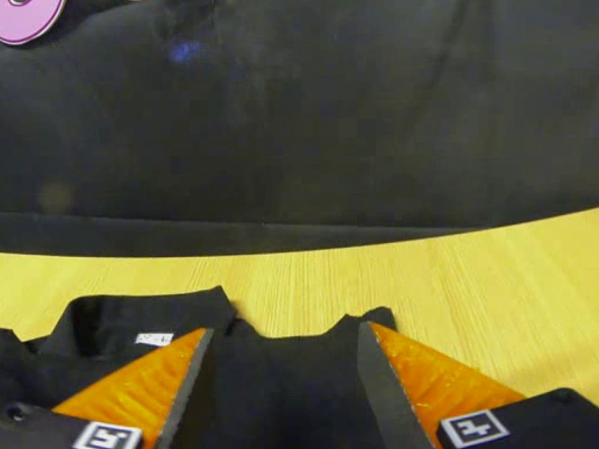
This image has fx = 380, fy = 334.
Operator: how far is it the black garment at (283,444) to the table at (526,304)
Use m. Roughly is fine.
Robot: roughly 0.22 m
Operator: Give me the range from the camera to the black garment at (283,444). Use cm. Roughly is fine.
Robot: roughly 19 cm
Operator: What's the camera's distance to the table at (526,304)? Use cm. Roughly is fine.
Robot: roughly 27 cm
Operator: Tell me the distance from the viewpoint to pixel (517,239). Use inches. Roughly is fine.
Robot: roughly 13 in
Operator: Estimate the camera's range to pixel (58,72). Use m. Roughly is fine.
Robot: roughly 0.43 m
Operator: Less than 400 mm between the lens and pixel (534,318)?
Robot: yes
